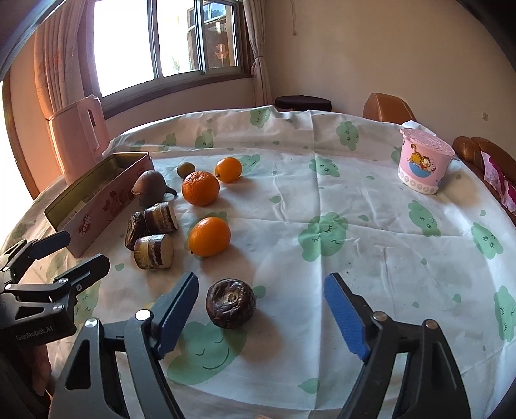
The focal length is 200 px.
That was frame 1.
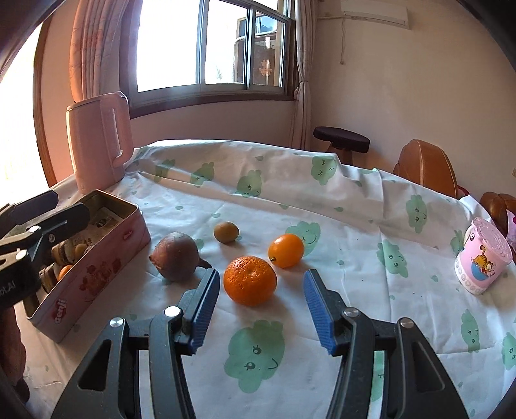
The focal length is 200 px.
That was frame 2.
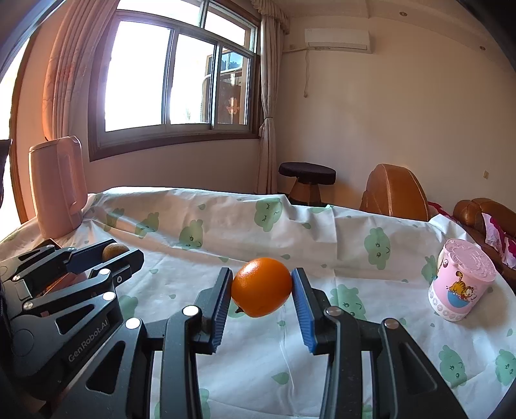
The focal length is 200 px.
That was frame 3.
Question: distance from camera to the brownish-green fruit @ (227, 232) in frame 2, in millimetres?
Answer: The camera is separated from the brownish-green fruit @ (227, 232) in frame 2 by 227 mm.

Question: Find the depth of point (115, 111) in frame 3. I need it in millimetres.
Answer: The range from the camera to point (115, 111) in frame 3 is 864 mm.

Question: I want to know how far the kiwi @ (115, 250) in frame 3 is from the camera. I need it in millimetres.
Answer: The kiwi @ (115, 250) in frame 3 has a depth from the camera of 128 mm.

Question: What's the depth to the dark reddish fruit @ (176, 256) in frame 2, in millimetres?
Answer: The z-distance from the camera to the dark reddish fruit @ (176, 256) in frame 2 is 164 mm.

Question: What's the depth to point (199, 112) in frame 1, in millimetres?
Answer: Seen from the camera, point (199, 112) in frame 1 lies at a depth of 389 mm.

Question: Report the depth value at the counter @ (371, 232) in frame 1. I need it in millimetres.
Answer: Relative to the camera, the counter @ (371, 232) in frame 1 sits at a depth of 188 mm.

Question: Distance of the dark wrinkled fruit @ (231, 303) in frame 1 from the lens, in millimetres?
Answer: The camera sees the dark wrinkled fruit @ (231, 303) in frame 1 at a depth of 123 mm.

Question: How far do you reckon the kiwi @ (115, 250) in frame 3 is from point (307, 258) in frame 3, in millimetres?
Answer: The distance of the kiwi @ (115, 250) in frame 3 from point (307, 258) in frame 3 is about 227 mm.

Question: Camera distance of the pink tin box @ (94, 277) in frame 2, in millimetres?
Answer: The estimated depth of the pink tin box @ (94, 277) in frame 2 from the camera is 147 mm.

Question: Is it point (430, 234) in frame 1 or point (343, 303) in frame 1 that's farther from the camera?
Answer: Between point (430, 234) in frame 1 and point (343, 303) in frame 1, the one lying at greater depth is point (430, 234) in frame 1.

